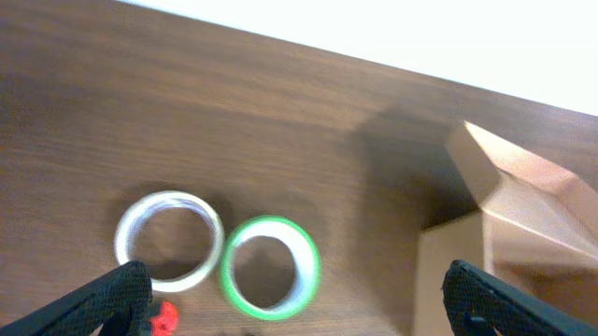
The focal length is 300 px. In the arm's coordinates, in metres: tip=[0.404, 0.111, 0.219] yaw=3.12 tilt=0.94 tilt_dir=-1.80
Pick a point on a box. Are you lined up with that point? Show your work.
Box: at (526, 238)
Where the gripper would land if lowered vertically: (239, 301)
Gap right in the image ≈ 0.309 m
Gap up in the image ≈ 0.068 m
Image right, in the arm's axes = (cos(yaw), sin(yaw)) = (cos(3.12), sin(3.12)) = (-1.000, 0.022)
Image up, in the arm's axes = (-sin(yaw), cos(yaw)) = (-0.022, -1.000)
Move = gap right * image right + gap up * image up = 0.309 * (-1.000, 0.022) + 0.068 * (-0.022, -1.000) = (-0.310, -0.061) m
New position = tip + move = (0.404, 0.111) + (-0.310, -0.061) = (0.094, 0.050) m
Distance to move = sqrt((-0.310)^2 + (-0.061)^2) = 0.316 m
Lined up (within 0.02 m)? 0.316 >= 0.02, so no
